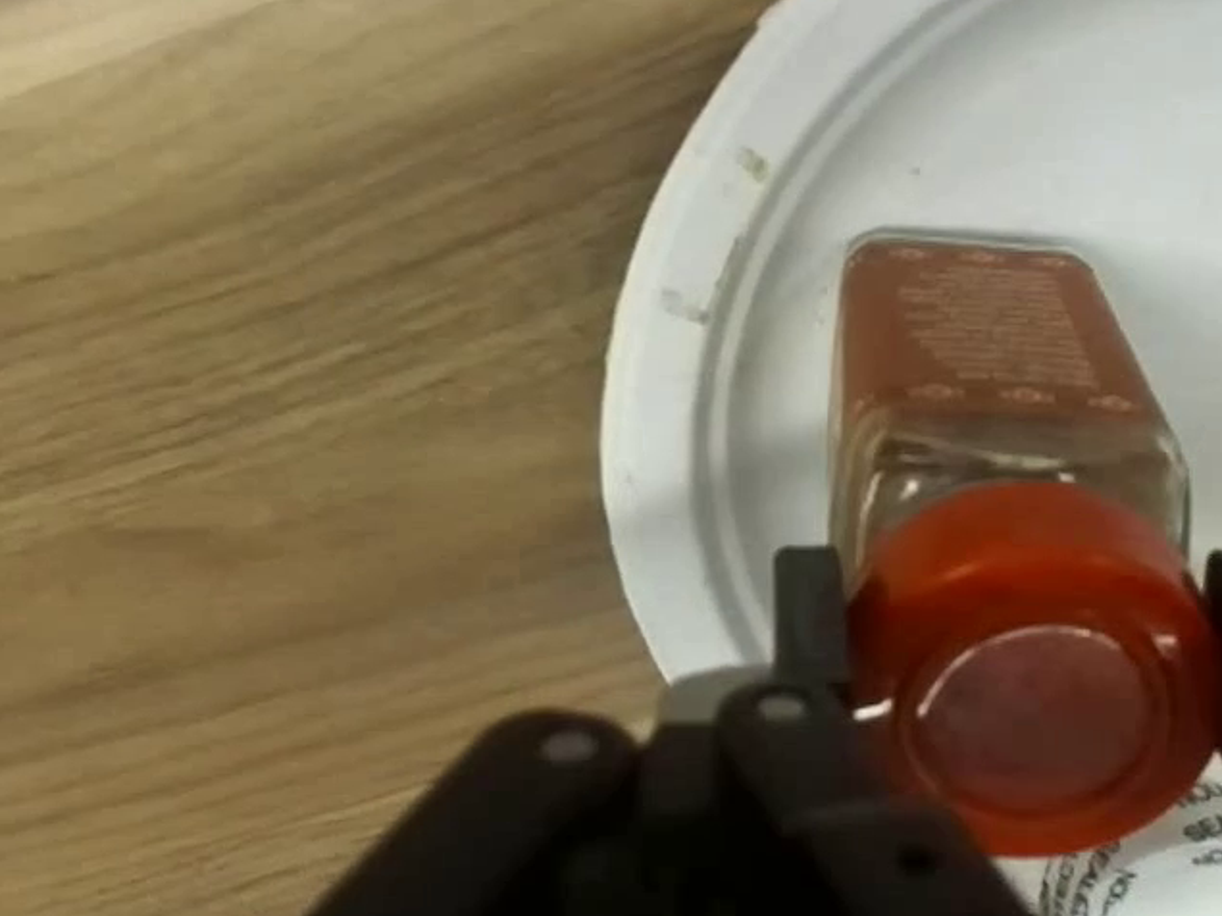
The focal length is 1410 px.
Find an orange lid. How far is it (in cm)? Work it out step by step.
Position in the image: (1036, 645)
Edges: (950, 495), (1120, 836)
Span in the image = √((1120 - 950)² + (836 - 495)²) = 381 px
Actual span ≈ 4.4 cm
Depth = focal length × actual span / span in the image = 1410 × 4.4 / 381 = 16.3 cm
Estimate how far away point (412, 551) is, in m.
0.270
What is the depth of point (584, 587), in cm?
27.6
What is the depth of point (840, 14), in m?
0.211
